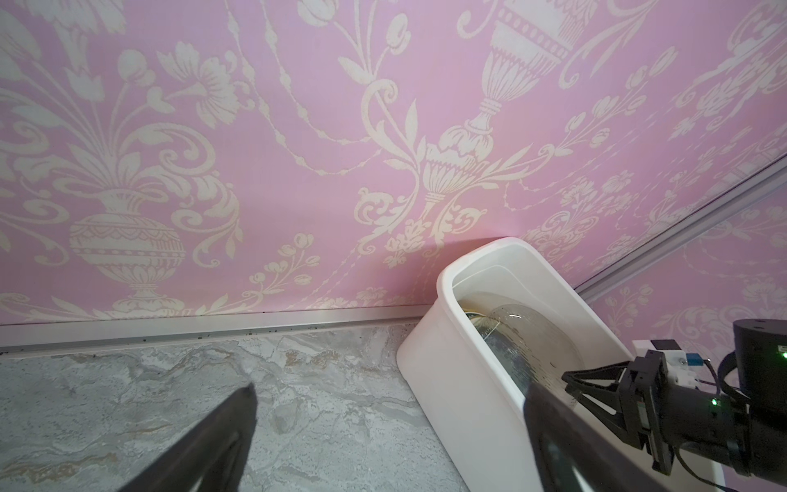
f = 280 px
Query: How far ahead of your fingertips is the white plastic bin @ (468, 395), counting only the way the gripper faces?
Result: 13.5 cm
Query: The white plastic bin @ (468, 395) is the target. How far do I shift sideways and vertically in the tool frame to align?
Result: 8.7 cm right; 18.6 cm down
